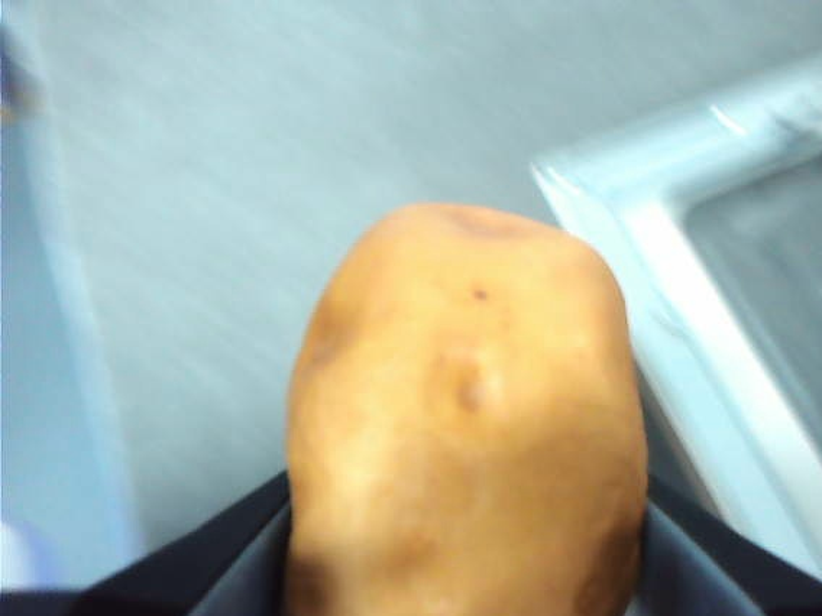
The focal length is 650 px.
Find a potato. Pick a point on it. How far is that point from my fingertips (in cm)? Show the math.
Where the fingertips would meet: pixel (474, 470), depth: about 13.4 cm
Potato: pixel (468, 444), depth: about 8.3 cm
Forward = object depth - fingertip depth = 8.3 - 13.4 = -5.1 cm
Right of the fingertips: about -0.1 cm
Down from the fingertips: about -1.3 cm
Total distance = sqrt(forward^2 + right^2 + down^2) = sqrt((-5.1)^2 + (-0.1)^2 + (-1.3)^2) = 5.3 cm
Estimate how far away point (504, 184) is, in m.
0.307
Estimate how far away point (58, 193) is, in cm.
30.9
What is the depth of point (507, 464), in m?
0.084
